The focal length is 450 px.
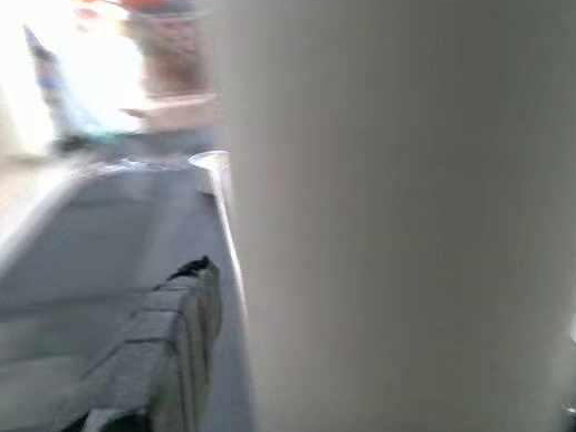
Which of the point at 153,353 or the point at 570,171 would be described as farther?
the point at 153,353

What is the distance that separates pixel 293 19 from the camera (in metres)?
0.043

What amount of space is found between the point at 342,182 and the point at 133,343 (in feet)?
0.145

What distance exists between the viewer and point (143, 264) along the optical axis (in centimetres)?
42.0

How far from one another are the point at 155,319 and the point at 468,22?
61mm

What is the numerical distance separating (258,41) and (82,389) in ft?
0.175

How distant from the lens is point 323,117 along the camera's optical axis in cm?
4.5

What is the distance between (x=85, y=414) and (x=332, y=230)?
0.042 m

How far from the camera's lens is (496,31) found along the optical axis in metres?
0.039

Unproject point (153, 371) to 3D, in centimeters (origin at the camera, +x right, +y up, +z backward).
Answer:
(-1.9, -2.2, -6.4)

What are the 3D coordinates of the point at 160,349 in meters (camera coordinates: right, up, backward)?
(-0.019, -0.020, -0.068)

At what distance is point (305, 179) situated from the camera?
4.8 centimetres

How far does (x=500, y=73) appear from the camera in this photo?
40 mm

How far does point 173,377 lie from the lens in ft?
0.217

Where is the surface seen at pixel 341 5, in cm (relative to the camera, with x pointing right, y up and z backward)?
(0.5, 1.8, -4.0)

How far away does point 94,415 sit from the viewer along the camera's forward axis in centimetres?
5.9

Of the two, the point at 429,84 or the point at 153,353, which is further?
the point at 153,353

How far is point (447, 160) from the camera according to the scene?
43 mm
